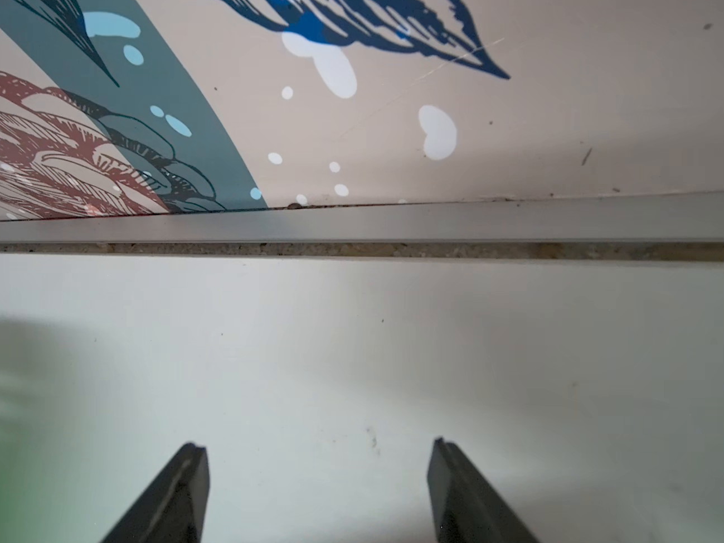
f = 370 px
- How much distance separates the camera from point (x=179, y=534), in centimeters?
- Looks like 8.0 centimeters.
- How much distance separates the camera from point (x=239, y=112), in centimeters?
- Looks like 18.7 centimeters.
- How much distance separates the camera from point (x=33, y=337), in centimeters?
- Looks like 23.4 centimeters.
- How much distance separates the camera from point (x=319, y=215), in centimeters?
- Looks like 22.8 centimeters.
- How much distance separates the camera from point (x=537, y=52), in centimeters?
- Looks like 14.7 centimeters.
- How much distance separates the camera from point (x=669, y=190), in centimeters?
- Looks like 18.4 centimeters.
